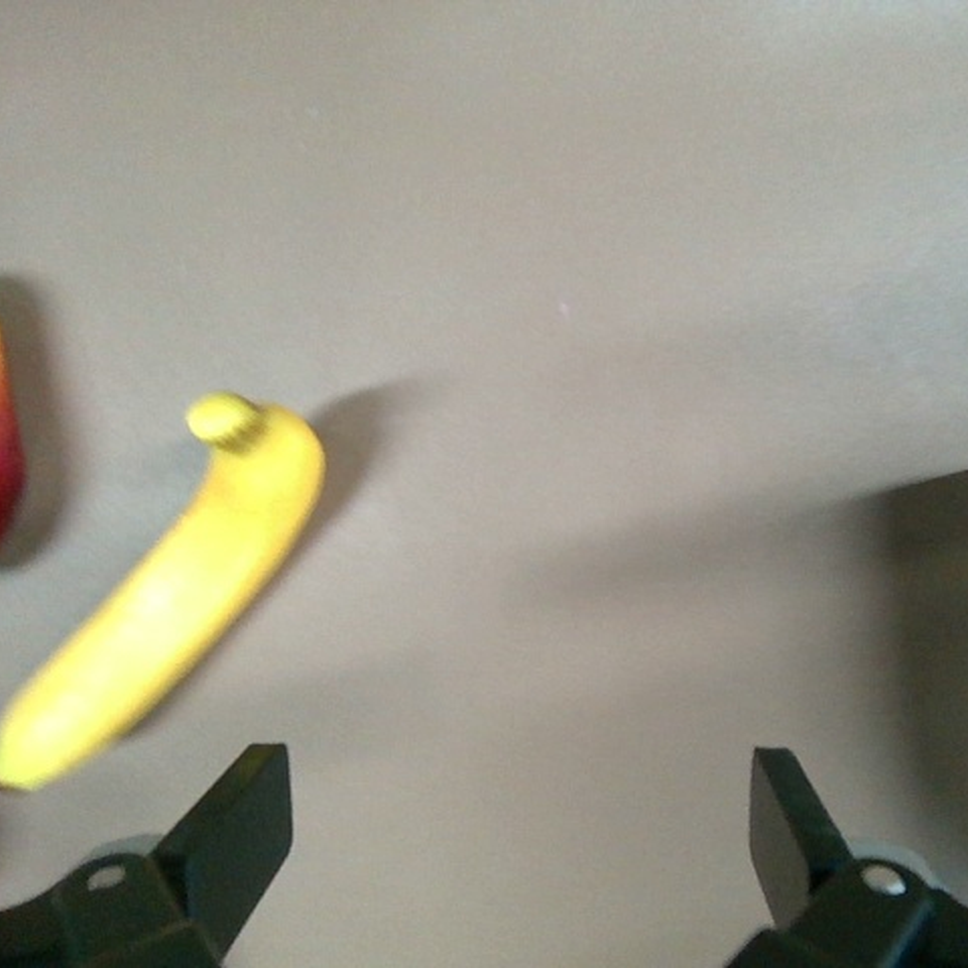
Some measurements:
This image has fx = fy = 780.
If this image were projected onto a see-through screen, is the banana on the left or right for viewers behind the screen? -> Right.
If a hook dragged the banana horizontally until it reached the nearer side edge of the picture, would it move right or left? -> Left.
